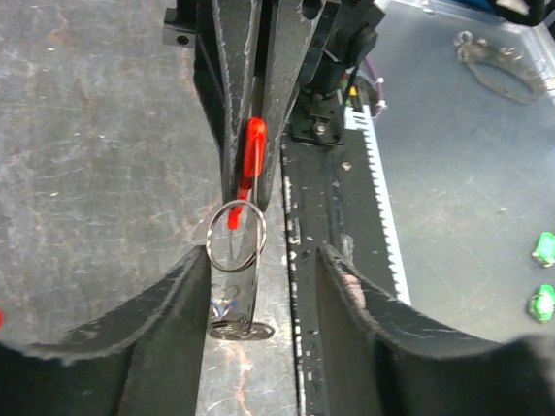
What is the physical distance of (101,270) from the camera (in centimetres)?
36.2

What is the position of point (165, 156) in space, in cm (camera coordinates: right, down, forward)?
(-11.8, -5.4, 43.7)

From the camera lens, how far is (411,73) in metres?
0.639

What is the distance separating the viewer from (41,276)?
1.129 ft

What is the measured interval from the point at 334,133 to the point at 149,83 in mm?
226

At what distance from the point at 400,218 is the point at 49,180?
37.2 cm

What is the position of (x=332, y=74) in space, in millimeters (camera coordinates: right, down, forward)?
(65, -160, 500)

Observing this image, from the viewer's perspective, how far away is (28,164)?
387 millimetres

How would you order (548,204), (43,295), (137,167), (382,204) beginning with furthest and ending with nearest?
(548,204) > (382,204) > (137,167) > (43,295)

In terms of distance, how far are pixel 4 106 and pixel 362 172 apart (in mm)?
393

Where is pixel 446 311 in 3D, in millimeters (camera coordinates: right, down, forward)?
(178, 109, 447)

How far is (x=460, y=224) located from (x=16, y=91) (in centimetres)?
52.0

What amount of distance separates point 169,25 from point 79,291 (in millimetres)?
246

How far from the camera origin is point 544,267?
1.709 feet

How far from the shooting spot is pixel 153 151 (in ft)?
1.427

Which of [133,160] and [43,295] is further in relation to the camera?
[133,160]

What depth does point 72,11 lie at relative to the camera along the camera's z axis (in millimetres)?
498

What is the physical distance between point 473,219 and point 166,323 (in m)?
0.512

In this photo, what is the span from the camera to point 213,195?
0.431 metres

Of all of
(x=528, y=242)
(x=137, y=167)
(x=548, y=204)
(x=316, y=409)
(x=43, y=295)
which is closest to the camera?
(x=316, y=409)

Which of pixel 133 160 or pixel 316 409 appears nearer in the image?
pixel 316 409

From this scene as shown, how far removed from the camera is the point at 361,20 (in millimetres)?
426

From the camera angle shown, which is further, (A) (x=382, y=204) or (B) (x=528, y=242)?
(B) (x=528, y=242)
